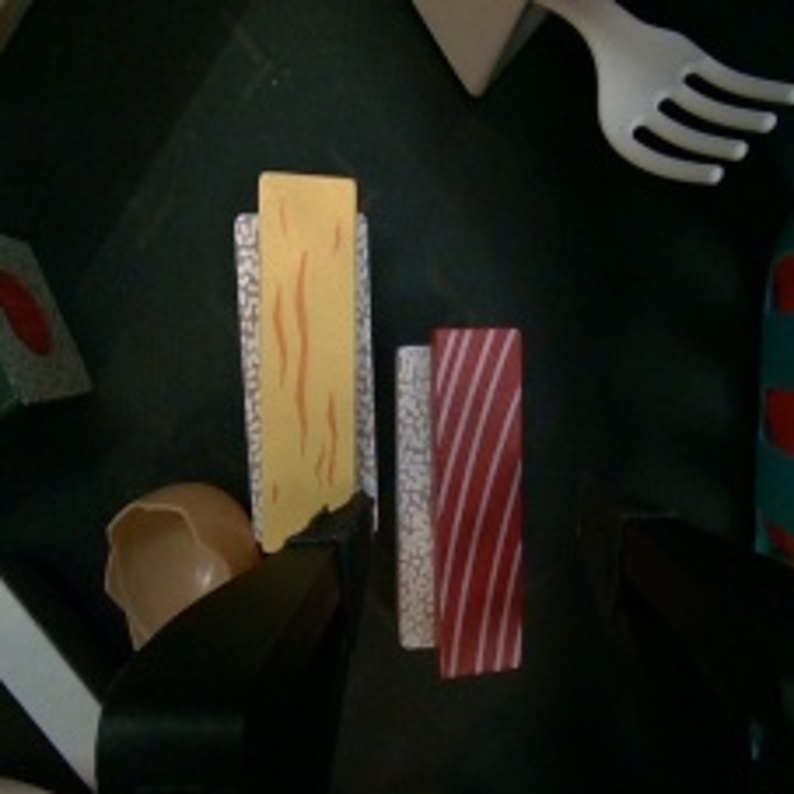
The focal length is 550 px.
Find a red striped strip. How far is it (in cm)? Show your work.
Position in the image: (477, 376)
Edge pixels: (435, 503), (519, 503)
Span in pixels = 519 - 435 = 84 px
Actual span ≈ 2.4 cm
Distance = focal length · actual span / span in pixels = 550 · 2.4 / 84 = 15.7 cm
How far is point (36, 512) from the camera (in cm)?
16.6
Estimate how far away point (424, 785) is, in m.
0.19
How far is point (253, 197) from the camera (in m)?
0.17
